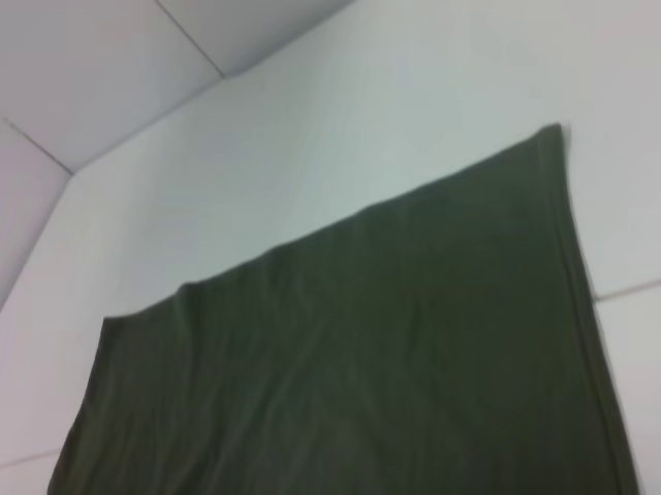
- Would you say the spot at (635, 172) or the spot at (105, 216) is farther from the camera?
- The spot at (105, 216).
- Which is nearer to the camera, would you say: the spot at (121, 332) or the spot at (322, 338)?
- The spot at (322, 338) sits closer.
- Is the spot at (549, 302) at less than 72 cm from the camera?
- Yes
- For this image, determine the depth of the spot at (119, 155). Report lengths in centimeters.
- I'd say 109.3 cm.
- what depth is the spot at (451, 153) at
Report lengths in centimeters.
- Depth: 53.1 cm.
